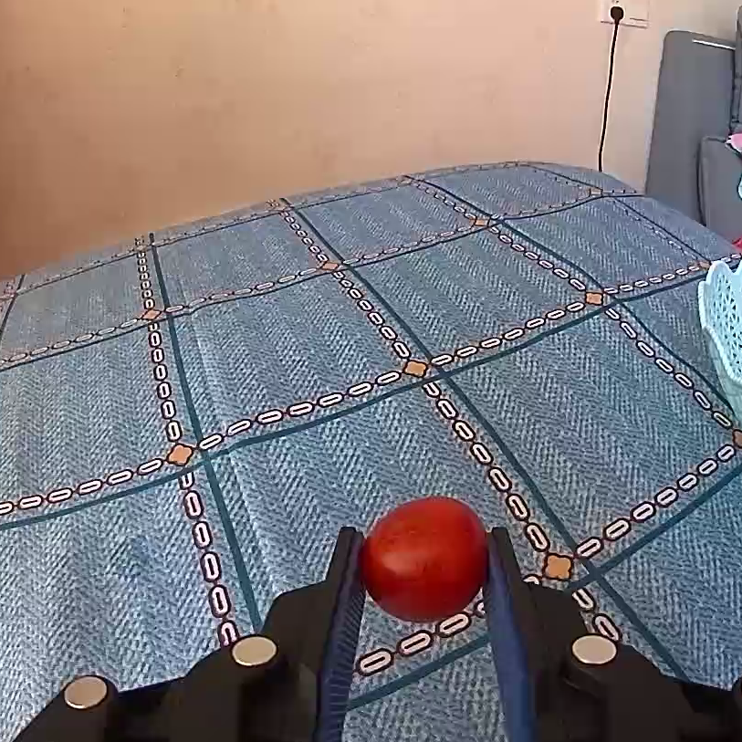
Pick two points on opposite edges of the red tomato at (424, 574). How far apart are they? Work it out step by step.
Actual size ≈ 2.6 cm
Opposite edges: (424, 497), (424, 623)
Size in pixels = 623 − 497 = 126 px
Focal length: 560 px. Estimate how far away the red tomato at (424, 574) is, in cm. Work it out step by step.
Distance = focal length × actual size / size in pixels = 560 × 2.6 / 126 = 11.6 cm
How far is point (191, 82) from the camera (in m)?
0.862
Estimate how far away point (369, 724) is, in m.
0.164
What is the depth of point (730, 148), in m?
1.216
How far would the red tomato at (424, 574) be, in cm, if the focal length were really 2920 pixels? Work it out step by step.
Distance = focal length × actual size / size in pixels = 2920 × 2.6 / 126 = 60.3 cm
